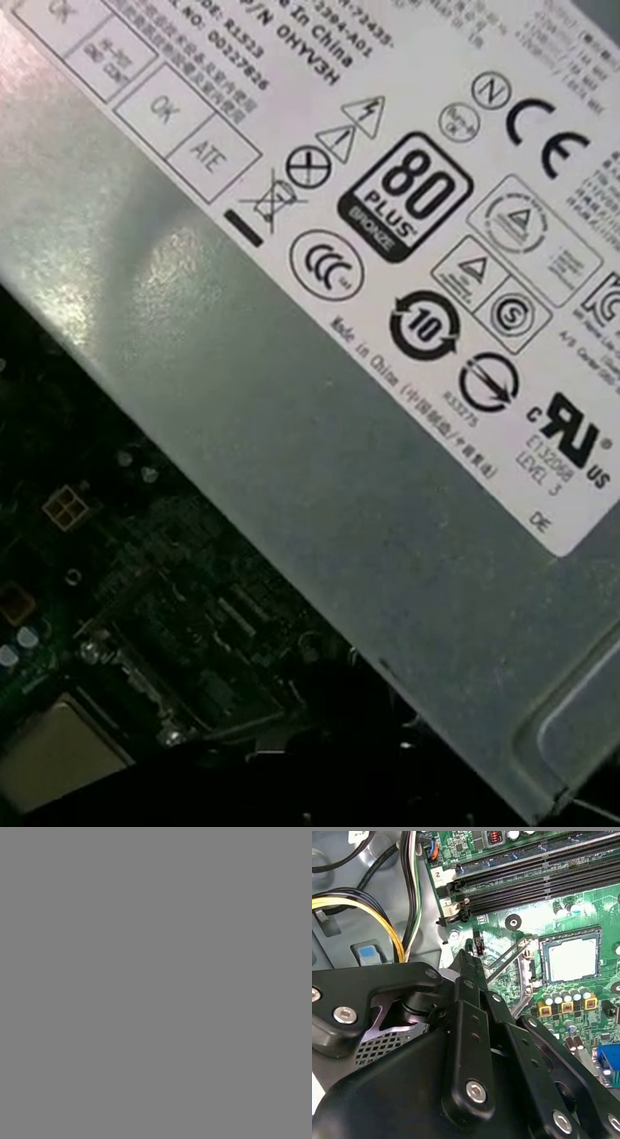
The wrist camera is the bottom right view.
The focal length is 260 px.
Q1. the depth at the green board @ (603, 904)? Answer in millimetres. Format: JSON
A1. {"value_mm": 177}

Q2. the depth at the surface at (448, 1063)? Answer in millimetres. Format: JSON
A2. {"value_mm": 73}

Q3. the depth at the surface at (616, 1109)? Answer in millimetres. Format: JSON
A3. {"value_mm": 90}

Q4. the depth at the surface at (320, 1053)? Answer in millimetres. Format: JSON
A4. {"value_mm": 68}

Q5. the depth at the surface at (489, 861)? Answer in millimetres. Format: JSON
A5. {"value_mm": 145}

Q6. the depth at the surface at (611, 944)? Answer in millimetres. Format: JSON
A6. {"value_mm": 194}

